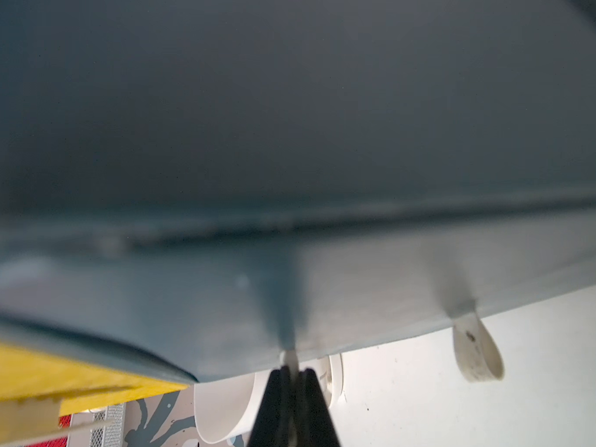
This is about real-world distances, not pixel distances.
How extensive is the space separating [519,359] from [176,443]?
61.9 centimetres

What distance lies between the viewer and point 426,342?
0.213m

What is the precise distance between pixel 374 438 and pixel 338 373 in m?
0.074

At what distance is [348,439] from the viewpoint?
0.363m

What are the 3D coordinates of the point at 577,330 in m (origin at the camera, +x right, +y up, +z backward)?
(0.113, -0.040, -0.123)

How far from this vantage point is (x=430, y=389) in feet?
0.694

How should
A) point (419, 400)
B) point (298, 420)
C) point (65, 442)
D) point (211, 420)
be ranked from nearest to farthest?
point (298, 420), point (419, 400), point (211, 420), point (65, 442)

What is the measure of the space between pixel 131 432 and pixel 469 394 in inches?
24.26

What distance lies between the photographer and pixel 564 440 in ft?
0.429

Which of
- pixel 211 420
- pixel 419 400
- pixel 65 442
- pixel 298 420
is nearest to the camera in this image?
pixel 298 420

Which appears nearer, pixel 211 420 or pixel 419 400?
pixel 419 400

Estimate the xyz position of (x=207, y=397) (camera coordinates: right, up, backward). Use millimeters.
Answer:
(-123, -220, -401)

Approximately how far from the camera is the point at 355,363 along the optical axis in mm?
327

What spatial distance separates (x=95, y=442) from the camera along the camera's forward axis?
1.628 ft

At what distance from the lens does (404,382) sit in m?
0.241

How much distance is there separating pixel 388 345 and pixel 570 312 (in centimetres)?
15.5

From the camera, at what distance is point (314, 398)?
0.258ft

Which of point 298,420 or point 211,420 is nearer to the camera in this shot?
point 298,420

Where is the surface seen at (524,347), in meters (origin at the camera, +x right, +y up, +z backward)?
(0.108, -0.055, -0.144)

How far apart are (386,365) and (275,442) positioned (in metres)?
0.227

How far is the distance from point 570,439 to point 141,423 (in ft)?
2.144

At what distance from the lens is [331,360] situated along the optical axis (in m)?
0.359

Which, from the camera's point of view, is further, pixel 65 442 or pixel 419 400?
pixel 65 442
